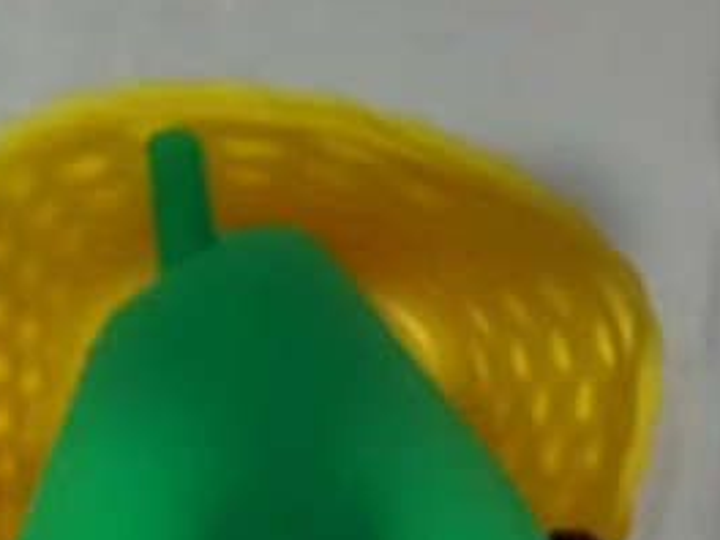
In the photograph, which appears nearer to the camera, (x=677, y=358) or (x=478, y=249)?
(x=478, y=249)

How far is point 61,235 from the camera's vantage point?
27.5 centimetres

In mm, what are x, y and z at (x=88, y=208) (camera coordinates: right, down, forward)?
(-71, -16, 273)

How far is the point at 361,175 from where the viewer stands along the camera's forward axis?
259 mm

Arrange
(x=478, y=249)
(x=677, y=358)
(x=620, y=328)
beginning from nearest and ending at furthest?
(x=620, y=328)
(x=478, y=249)
(x=677, y=358)

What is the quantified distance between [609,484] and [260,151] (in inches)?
4.57

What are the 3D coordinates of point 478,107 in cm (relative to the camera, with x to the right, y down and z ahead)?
(4.1, -5.6, 36.0)

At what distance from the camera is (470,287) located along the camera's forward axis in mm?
286

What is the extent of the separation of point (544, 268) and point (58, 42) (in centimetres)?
19.0

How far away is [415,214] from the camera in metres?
0.269

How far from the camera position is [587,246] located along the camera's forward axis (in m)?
0.243

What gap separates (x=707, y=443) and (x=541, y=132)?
0.121m

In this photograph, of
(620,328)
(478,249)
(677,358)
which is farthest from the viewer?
(677,358)

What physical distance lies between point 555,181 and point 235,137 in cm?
14.5

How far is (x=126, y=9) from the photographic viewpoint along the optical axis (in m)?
0.353

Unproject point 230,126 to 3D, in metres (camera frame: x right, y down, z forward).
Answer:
(-0.030, -0.034, 0.245)

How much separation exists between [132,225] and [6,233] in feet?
0.140

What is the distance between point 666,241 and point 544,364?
10.2cm

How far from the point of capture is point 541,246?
25.3 cm

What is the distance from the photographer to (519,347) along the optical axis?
287mm

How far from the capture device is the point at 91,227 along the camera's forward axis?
280 mm
